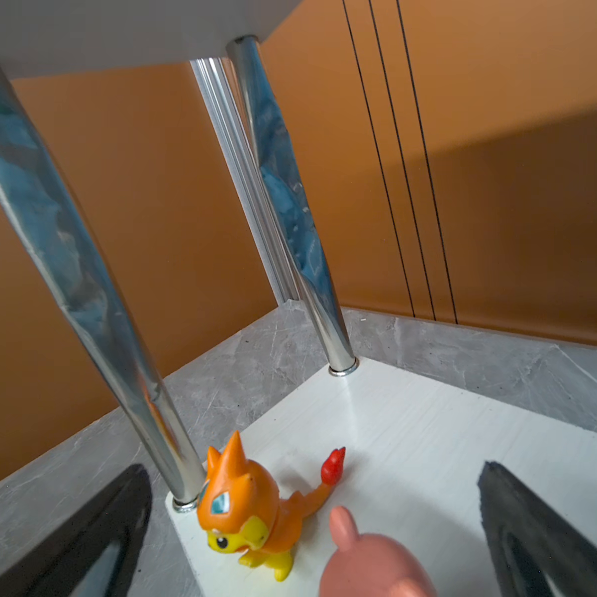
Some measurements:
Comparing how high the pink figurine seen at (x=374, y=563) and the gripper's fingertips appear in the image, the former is lower.
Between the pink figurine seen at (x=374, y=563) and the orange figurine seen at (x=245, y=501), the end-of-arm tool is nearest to the pink figurine.
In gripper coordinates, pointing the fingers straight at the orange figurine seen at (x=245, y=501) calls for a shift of 3.0 cm left and 6.6 cm down.
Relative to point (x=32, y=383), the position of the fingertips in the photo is lower.
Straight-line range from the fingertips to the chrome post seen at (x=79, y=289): 17.4 cm.
